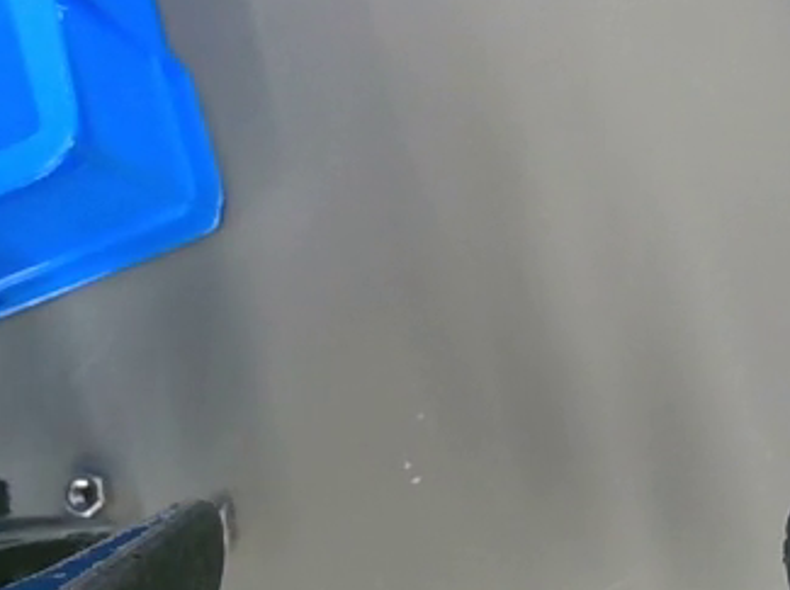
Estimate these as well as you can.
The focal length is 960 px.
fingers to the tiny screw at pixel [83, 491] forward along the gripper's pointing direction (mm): 92
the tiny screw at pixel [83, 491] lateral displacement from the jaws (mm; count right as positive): -138
